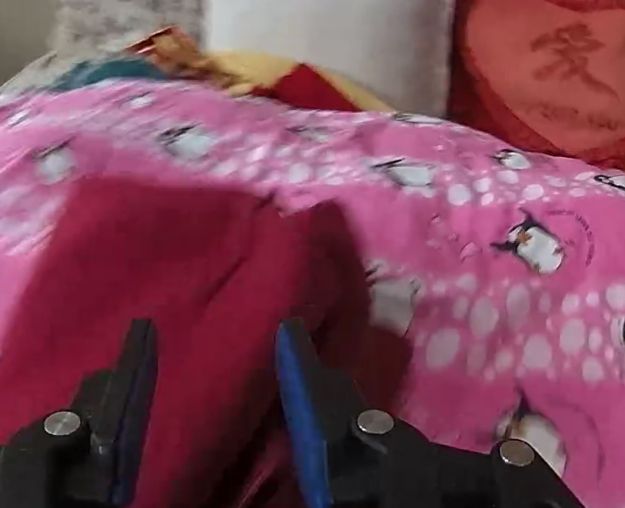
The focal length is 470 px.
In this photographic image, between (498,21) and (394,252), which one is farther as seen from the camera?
(498,21)

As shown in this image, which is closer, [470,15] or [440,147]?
[440,147]

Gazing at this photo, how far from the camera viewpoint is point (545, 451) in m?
0.202

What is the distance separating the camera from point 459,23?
646mm

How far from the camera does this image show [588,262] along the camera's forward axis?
0.276 metres

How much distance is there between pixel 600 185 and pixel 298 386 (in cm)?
33.3

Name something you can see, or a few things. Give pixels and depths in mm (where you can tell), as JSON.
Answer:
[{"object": "red heart cushion", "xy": [574, 67], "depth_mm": 554}, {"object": "white pillow", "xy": [328, 13], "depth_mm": 613}, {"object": "dark red cloth", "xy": [144, 282]}]

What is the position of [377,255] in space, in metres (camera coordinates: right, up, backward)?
(0.041, -0.001, -0.298)

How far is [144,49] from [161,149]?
0.421m

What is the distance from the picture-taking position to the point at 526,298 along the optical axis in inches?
10.64

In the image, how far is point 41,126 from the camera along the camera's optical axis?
385 millimetres

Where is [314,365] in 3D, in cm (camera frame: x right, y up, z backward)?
(0.1, -2.2, -9.5)

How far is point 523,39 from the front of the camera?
593mm

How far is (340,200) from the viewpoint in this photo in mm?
337

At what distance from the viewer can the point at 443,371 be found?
249mm

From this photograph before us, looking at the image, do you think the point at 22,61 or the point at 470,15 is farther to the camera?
the point at 22,61

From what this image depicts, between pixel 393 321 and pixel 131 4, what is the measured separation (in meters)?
0.792

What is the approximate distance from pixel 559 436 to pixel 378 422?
0.186 m
